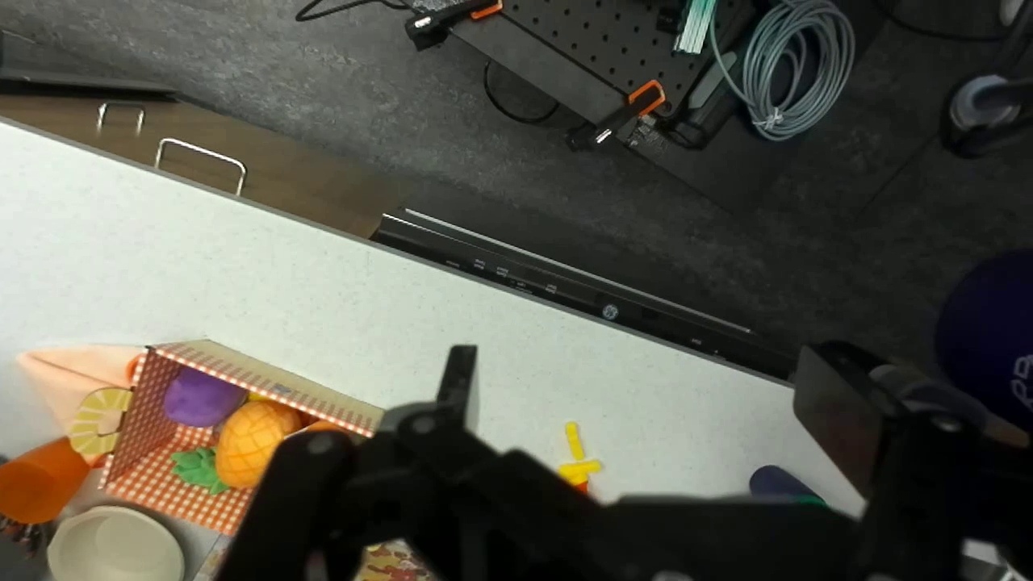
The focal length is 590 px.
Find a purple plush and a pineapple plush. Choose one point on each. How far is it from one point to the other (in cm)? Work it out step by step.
Purple plush: pixel (202, 398), depth ≈ 63.9 cm
Pineapple plush: pixel (263, 422), depth ≈ 63.7 cm
Offset across the image ≈ 7.1 cm
Depth offset = 63.9 - 63.7 = 0.2 cm
Straight-line distance = sqrt(offset across the image^2 + depth offset^2) = sqrt(7.1^2 + 0.2^2) = 7.1 cm
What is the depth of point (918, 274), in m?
1.691
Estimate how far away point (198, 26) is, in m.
1.406
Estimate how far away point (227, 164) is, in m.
0.762
